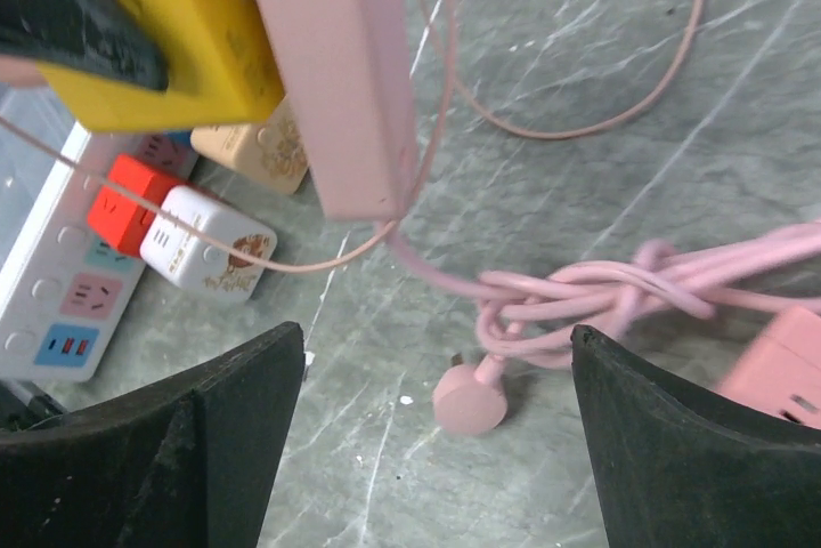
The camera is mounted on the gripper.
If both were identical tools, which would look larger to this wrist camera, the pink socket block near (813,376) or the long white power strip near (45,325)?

the pink socket block

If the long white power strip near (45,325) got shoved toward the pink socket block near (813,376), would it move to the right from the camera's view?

yes

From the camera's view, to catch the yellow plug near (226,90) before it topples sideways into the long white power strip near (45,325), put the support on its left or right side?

left

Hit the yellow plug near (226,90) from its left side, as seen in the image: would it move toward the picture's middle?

yes

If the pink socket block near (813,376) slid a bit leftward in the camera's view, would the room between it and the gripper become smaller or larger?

smaller

